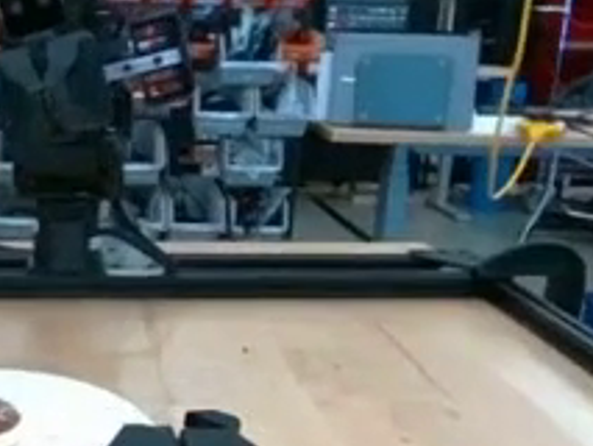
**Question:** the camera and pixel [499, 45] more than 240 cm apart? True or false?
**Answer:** True

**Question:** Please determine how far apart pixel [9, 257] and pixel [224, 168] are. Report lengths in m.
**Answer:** That's roughly 1.521 m.

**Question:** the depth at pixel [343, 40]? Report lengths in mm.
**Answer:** 2318 mm or so.

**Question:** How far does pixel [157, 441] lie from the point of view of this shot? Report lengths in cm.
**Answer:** Around 9.0 cm.

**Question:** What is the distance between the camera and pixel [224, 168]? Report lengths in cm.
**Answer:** The depth is 228.5 cm.

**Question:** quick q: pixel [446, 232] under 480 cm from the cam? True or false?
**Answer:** True

